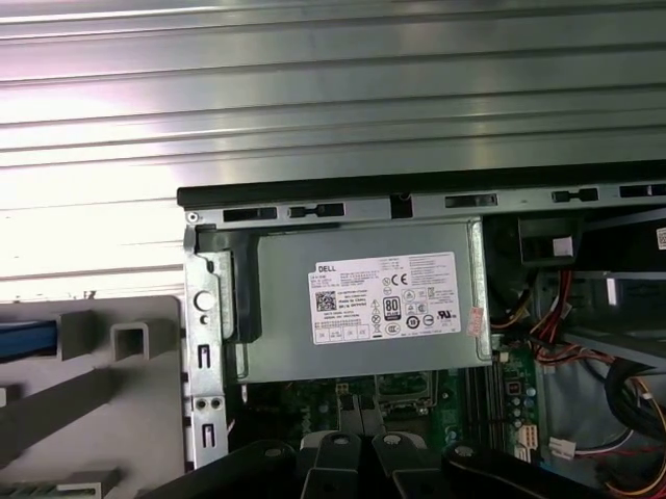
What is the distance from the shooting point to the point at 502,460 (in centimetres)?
10.4

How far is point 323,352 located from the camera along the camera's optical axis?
0.214 metres

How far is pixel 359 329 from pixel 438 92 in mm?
271

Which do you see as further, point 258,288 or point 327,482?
point 258,288

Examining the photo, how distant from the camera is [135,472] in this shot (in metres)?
0.356

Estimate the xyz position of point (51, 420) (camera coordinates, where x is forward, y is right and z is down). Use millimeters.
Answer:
(282, -195, 115)

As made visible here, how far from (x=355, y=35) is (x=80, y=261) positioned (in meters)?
0.329

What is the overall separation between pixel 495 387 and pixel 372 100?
0.917 feet

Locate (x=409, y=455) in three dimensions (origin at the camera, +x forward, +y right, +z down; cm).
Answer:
(10.9, 2.0, 5.4)

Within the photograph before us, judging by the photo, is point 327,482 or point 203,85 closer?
point 327,482

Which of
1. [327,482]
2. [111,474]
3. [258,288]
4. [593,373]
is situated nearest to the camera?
[327,482]

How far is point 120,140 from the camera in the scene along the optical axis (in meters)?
0.377

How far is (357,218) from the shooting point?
0.681 feet

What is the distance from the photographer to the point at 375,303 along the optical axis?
215mm

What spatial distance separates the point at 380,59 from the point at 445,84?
66 millimetres

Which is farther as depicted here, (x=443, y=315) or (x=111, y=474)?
(x=111, y=474)

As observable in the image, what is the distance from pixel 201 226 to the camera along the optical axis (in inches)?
8.12

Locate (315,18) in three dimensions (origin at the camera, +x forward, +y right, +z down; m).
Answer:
(0.385, -0.016, -0.224)

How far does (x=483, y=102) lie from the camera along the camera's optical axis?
38.6 cm

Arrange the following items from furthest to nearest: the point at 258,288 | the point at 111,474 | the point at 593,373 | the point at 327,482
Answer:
1. the point at 593,373
2. the point at 111,474
3. the point at 258,288
4. the point at 327,482

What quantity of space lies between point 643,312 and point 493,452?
1.125 ft

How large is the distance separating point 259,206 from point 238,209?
1.1 centimetres

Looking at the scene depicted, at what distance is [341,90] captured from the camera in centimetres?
38.3
